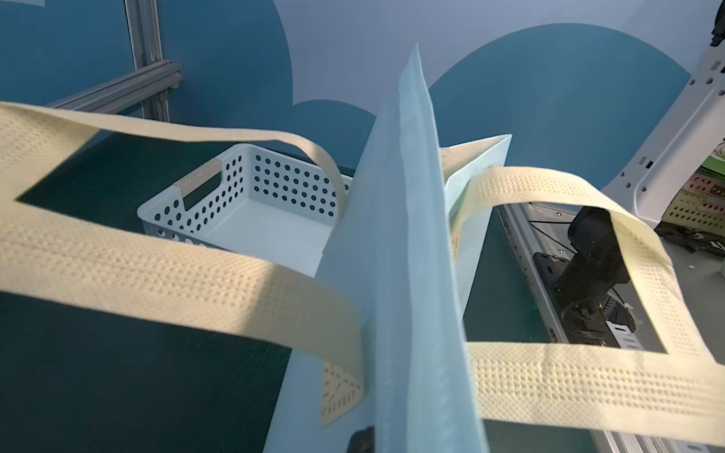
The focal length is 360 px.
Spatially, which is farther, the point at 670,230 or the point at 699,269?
the point at 670,230

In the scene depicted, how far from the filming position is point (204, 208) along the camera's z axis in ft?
1.469

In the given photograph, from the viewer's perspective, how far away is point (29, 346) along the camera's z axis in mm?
315

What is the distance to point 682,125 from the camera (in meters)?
0.359

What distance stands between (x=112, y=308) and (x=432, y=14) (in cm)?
64.8

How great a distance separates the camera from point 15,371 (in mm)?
299

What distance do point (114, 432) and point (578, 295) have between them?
0.525 m

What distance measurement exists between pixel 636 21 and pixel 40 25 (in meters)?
0.879

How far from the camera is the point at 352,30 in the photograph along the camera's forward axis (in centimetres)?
62.9

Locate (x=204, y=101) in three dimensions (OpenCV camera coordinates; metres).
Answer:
(-0.306, -0.230, 0.724)

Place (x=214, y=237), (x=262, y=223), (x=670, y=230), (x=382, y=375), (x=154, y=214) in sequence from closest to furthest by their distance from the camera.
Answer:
(x=382, y=375) < (x=154, y=214) < (x=214, y=237) < (x=262, y=223) < (x=670, y=230)

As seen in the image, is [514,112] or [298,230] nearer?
[298,230]

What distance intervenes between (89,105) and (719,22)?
0.774 meters

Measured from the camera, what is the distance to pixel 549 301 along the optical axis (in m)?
0.490

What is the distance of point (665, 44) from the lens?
0.577m

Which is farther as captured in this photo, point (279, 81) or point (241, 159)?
point (279, 81)

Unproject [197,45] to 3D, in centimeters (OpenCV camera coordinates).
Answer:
(-29.7, -30.8, 67.1)

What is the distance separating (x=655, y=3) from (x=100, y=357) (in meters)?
0.863

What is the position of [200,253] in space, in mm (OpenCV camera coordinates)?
(-41, 7, 94)

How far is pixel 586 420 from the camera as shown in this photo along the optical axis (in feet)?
0.335

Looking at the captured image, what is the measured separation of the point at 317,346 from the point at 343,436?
0.040 metres

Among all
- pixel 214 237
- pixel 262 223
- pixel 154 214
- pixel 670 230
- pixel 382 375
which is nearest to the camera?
pixel 382 375

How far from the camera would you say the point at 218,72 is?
0.692m
